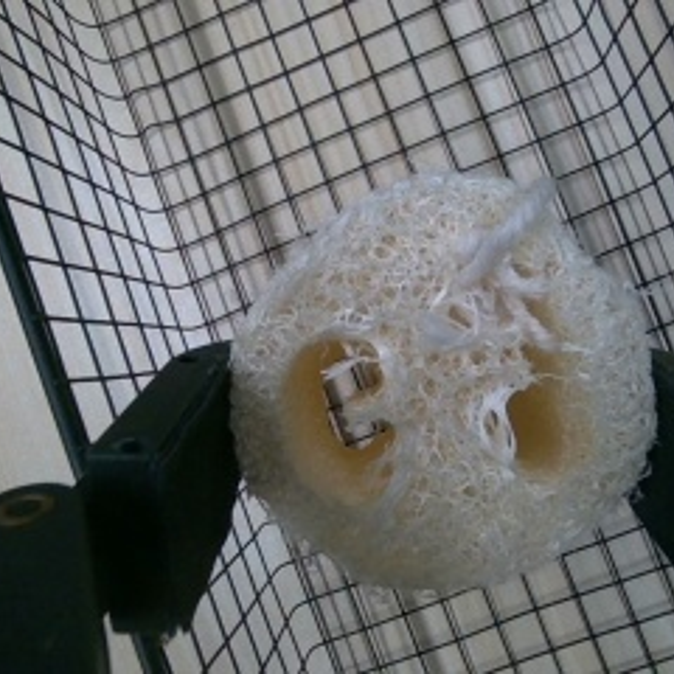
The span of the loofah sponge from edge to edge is 5.1 centimeters.
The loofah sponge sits 7.4 centimeters from the camera.
